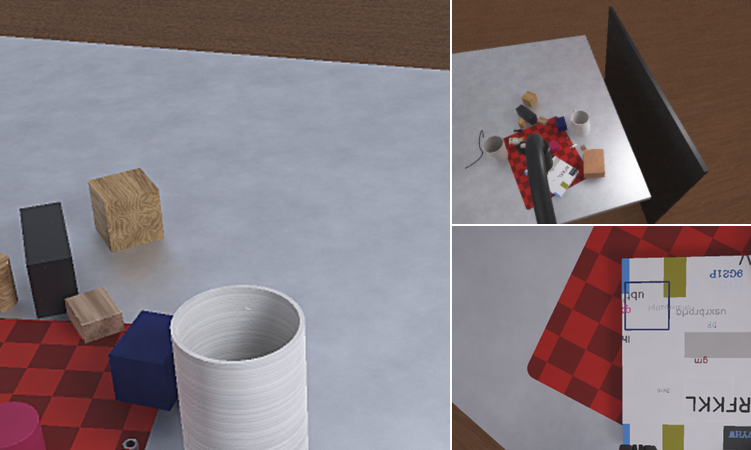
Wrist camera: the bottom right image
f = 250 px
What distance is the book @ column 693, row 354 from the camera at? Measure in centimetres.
It's 23.0 cm away.

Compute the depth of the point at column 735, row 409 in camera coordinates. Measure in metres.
Roughly 0.226 m from the viewpoint.

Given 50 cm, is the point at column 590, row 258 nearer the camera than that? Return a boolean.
True

